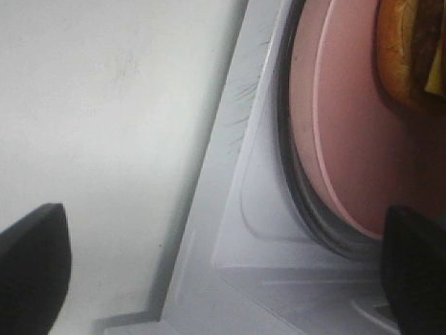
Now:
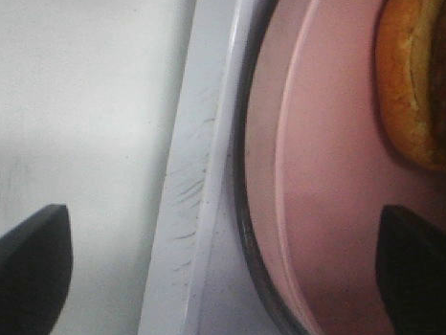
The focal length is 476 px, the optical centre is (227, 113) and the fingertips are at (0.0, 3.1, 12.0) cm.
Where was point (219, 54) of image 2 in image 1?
out of view
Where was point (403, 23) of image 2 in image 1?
out of view
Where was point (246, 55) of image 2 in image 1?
[294, 2]
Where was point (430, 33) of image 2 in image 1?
[416, 3]
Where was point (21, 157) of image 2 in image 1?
[133, 55]
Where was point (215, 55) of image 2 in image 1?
out of view
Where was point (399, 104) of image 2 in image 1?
[391, 52]
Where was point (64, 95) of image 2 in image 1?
[164, 16]
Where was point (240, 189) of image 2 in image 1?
[281, 94]
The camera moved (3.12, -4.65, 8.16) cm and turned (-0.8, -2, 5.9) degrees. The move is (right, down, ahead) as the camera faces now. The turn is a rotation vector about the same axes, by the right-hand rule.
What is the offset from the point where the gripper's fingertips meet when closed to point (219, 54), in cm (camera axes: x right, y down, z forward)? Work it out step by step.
Match in image 1: out of view, so can't triangulate
Estimated depth ≈ 17.3 cm
Right of the camera = (x - centre x) × depth / focal length = (219 - 227) × 17.3 / 476 = -0.3 cm
Down from the camera = (y - centre y) × depth / focal length = (54 - 113) × 17.3 / 476 = -2.1 cm
From the fingertips = (right, down, depth) - fingertips = (-0.3, -2.1, 17.3) - (0.0, 3.1, 12.0) = (-0.3, -5.2, 5.3) cm
Would closing now pinch that exact spot? no
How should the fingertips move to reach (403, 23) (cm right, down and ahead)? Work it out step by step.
Match in image 1: out of view, so can't triangulate
Estimated depth ≈ 18.9 cm
Right of the camera = (x - centre x) × depth / focal length = (403 - 227) × 18.9 / 476 = 7.0 cm
Down from the camera = (y - centre y) × depth / focal length = (23 - 113) × 18.9 / 476 = -3.6 cm
From the fingertips = (right, down, depth) - fingertips = (7.0, -3.6, 18.9) - (0.0, 3.1, 12.0) = (7.0, -6.7, 6.9) cm
Would closing now pinch that exact spot? no
